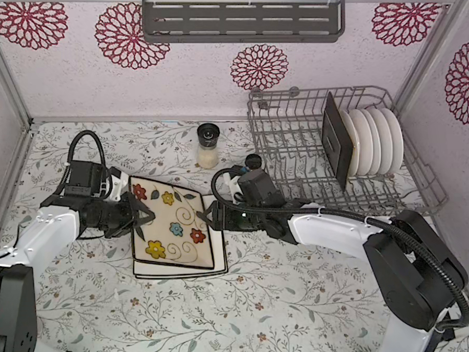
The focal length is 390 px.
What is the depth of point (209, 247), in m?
0.916
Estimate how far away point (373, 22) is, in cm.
103.1
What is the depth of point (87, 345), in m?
0.816
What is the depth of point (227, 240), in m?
0.971
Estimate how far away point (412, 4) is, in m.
0.992
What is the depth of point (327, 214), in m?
0.629
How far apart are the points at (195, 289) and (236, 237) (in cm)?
16.9
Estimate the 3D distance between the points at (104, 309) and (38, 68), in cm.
69.4
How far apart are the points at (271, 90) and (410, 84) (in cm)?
40.4
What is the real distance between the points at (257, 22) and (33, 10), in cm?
57.0
